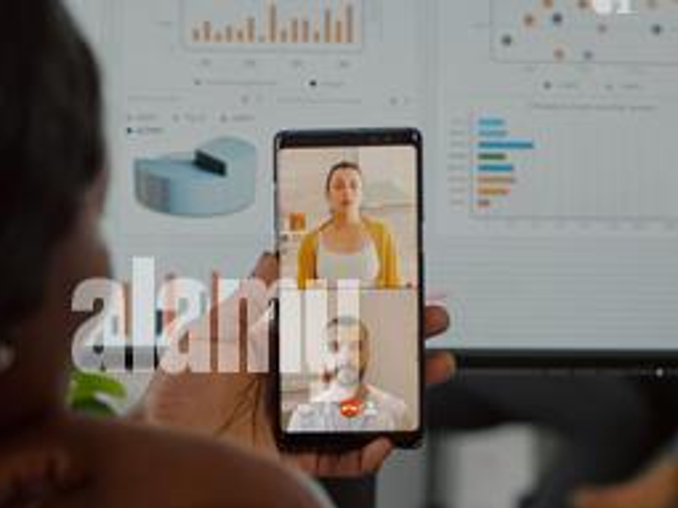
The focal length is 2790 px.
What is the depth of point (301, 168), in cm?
142.9
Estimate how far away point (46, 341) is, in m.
1.13
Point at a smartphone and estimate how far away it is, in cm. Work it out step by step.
Pixel: (349, 288)
Edges: (346, 448), (349, 131)
Span in the image = sqrt((349 - 346)^2 + (448 - 131)^2) = 317 px
Actual span ≈ 16.0 cm
Distance = focal length * actual span / span in the image = 2790 * 16.0 / 317 = 140.8 cm
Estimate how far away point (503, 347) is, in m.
1.53
